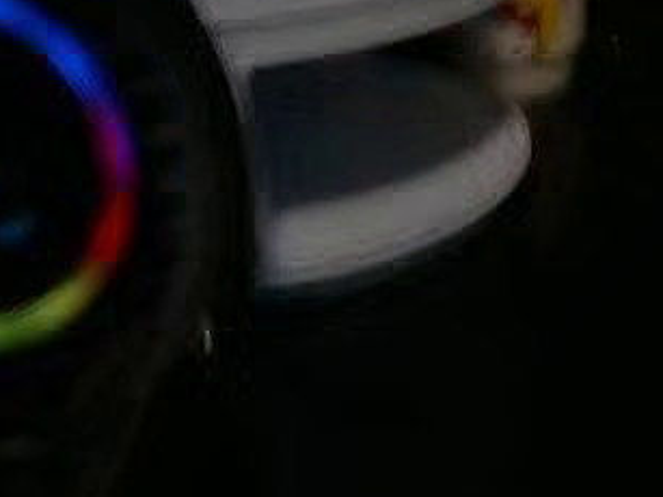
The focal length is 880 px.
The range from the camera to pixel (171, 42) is 22.2 cm.
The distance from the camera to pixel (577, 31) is 49.3 cm.
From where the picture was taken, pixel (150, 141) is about 21.9 cm away.
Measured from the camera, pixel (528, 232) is 36.3 cm away.
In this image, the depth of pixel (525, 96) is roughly 49.7 cm.
